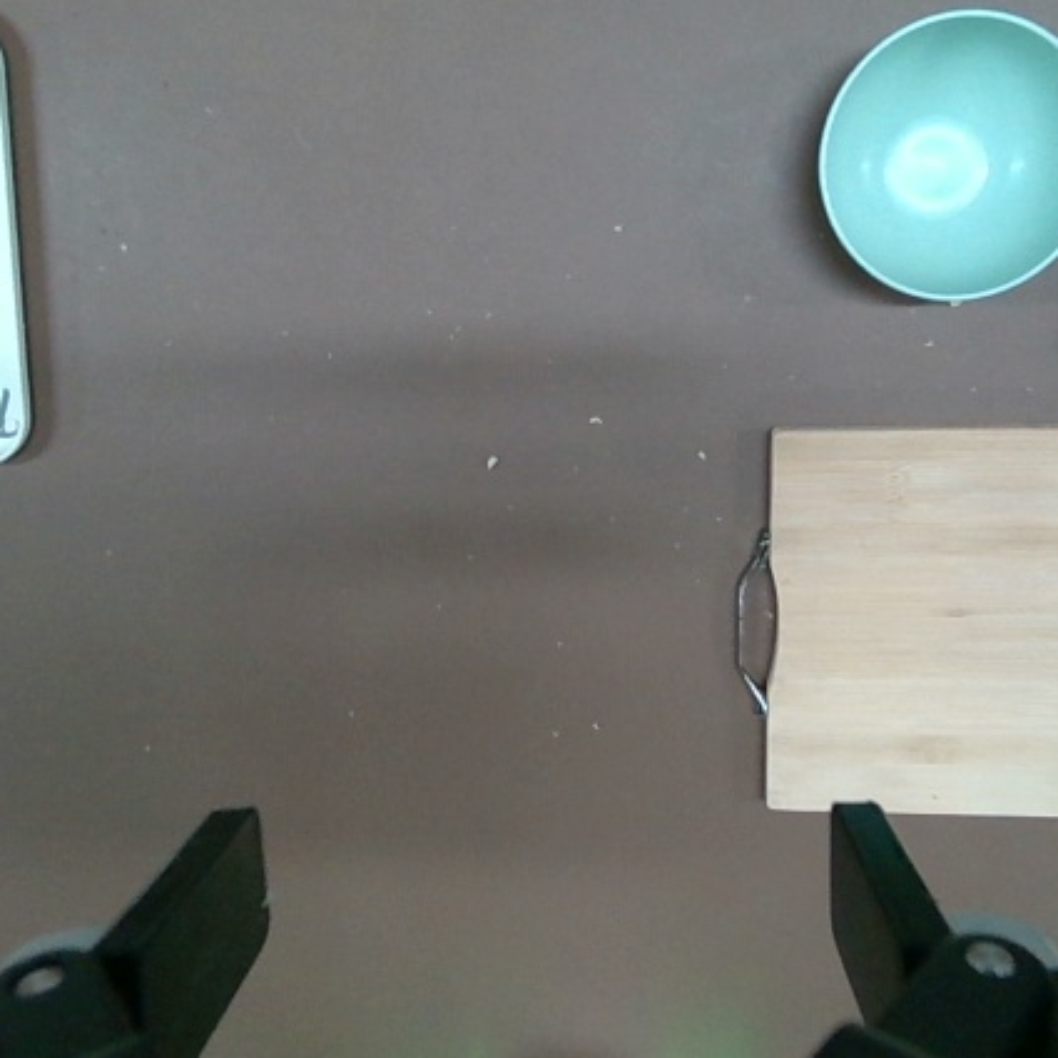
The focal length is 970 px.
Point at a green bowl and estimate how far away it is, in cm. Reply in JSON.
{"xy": [964, 135], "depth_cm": 49.1}
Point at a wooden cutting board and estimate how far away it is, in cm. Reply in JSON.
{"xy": [987, 646], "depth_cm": 55.3}
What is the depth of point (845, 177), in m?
0.485
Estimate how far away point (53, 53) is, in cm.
53.6
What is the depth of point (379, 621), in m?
0.597
